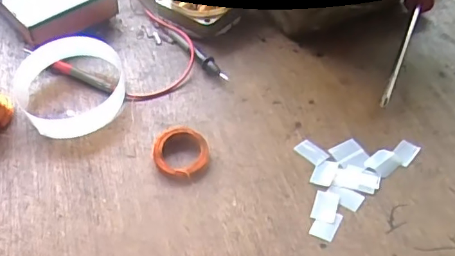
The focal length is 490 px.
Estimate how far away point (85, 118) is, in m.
0.42
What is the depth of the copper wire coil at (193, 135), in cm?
39.3
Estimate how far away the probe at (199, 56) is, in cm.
46.8
